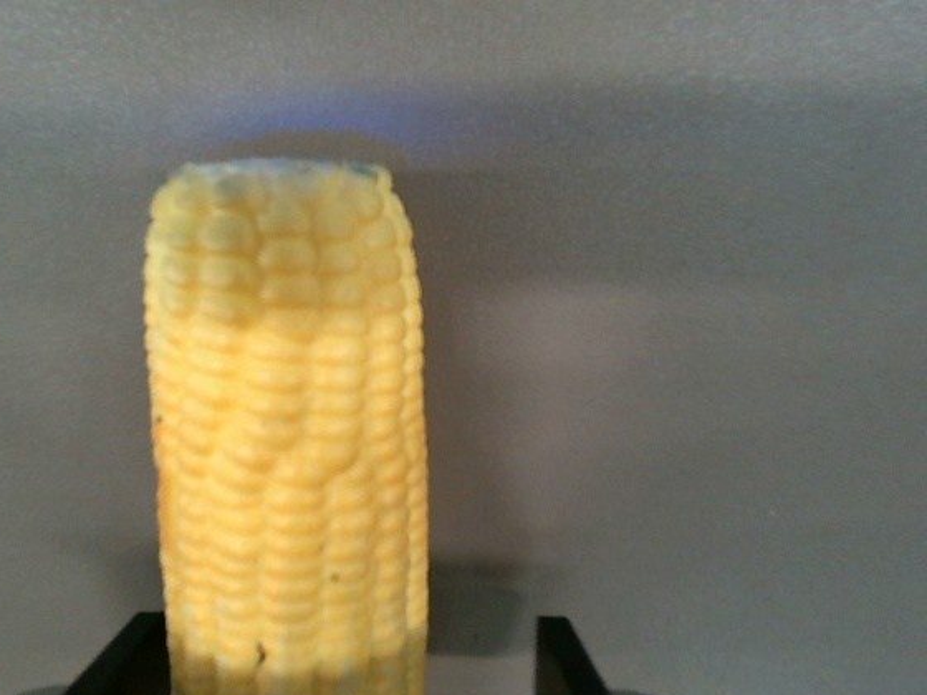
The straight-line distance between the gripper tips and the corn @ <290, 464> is 3.4in.
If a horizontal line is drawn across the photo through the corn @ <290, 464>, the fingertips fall below it.
